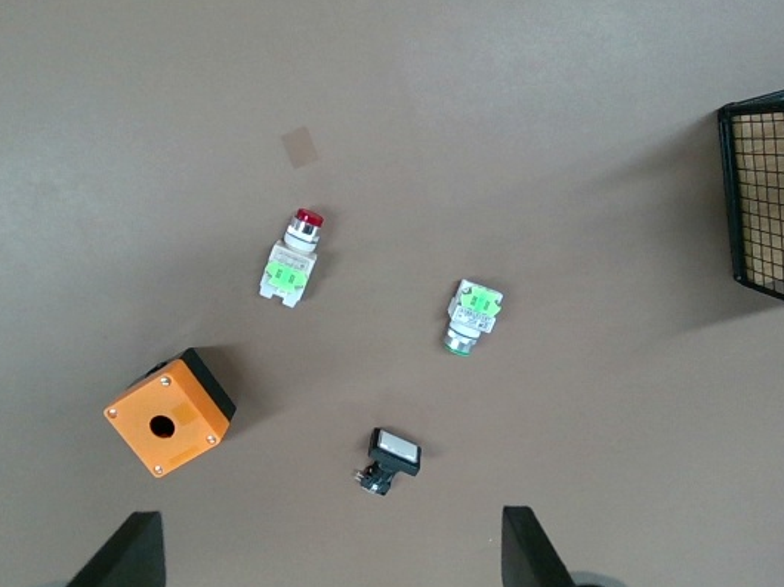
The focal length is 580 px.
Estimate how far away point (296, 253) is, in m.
0.48
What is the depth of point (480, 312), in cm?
49.5
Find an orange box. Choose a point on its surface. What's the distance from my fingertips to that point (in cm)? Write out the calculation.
Where the fingertips would meet: pixel (336, 521), depth ≈ 16.4 cm
Orange box: pixel (172, 416), depth ≈ 48.3 cm
Forward = object depth − fingertip depth = 48.3 − 16.4 = 31.9 cm
Right of the fingertips ≈ -15.9 cm
Down from the fingertips ≈ 3.2 cm
Straight-line distance = √(forward² + right² + down²) = √(31.9² + (-15.9)² + 3.2²) = 35.8 cm
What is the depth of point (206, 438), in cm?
48.8
